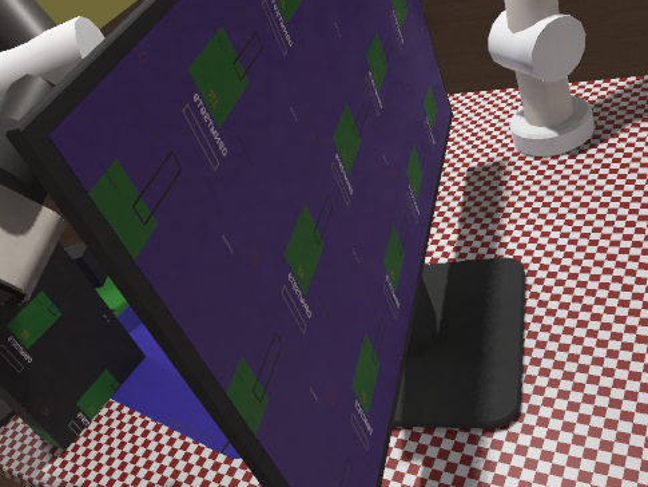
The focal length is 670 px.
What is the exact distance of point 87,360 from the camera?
797mm

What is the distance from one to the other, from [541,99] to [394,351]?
1.487 feet

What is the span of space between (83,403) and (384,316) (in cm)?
44.2

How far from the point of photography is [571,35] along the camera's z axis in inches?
31.64

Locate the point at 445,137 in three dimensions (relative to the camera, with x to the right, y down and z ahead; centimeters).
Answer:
(14.9, -13.1, 82.4)

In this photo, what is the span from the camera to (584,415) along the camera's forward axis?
0.596 m

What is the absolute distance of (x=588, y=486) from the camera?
1.801 ft

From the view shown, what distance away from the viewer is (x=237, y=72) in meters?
0.373

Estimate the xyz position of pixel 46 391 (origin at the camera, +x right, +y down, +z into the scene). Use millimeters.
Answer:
(-321, 170, 757)

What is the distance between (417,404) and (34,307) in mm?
431

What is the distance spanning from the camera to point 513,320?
0.690 m

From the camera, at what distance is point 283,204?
409 millimetres

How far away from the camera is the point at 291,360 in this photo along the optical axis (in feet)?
1.305

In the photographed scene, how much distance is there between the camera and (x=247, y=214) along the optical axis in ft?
1.207

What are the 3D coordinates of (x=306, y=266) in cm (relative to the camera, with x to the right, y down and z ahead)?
(-1.1, 1.5, 42.9)
